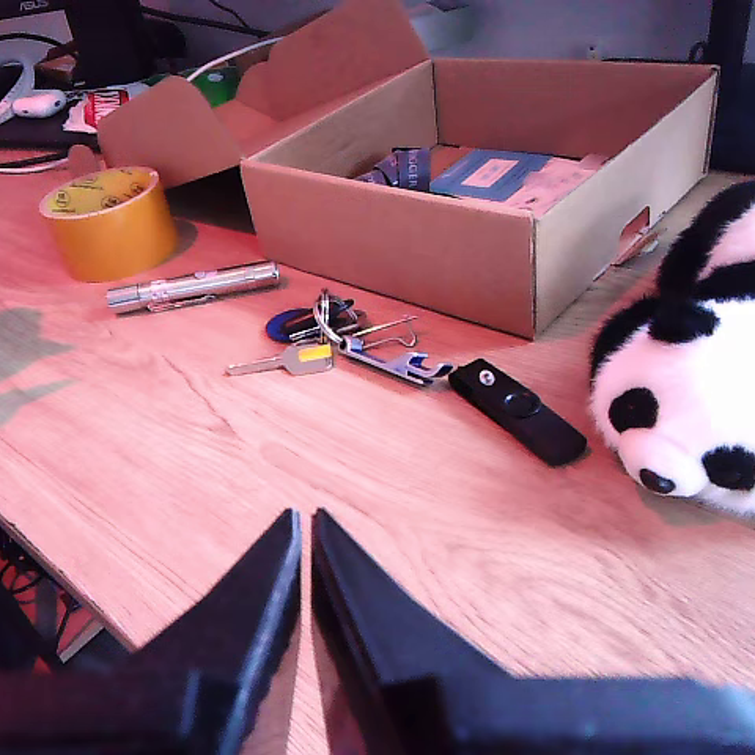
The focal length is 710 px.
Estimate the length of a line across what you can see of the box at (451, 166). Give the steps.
Physical span ≈ 34.9 cm
Edge pixels: (136, 100), (666, 211)
Span in pixels = sqrt((666 - 136)^2 + (211 - 100)^2) = 541 px
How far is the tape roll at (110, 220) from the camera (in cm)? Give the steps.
Physical span ≈ 8.0 cm
Edge pixels: (57, 242), (167, 205)
Span in pixels = sqrt((167 - 57)^2 + (242 - 205)^2) = 116 px
Depth = focal length * physical span / span in pixels = 710 * 8.0 / 116 = 49.0 cm
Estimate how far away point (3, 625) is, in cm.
109.6
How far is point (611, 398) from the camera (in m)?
0.271
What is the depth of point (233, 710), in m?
0.070
